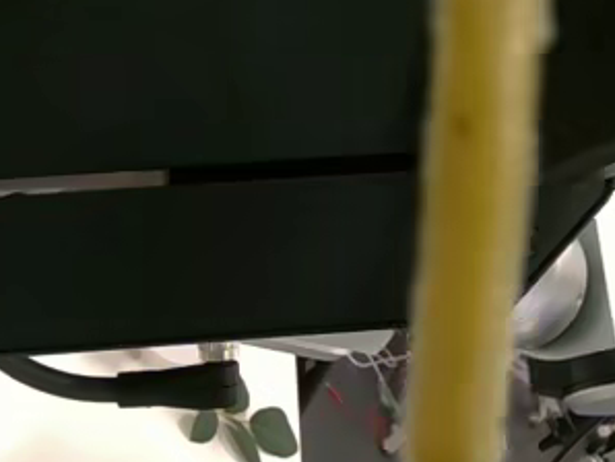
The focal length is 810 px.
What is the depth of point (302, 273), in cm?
10.0
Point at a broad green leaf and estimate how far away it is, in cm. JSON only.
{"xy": [271, 430], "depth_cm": 74.0}
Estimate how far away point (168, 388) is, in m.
0.19
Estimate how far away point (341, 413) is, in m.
2.91
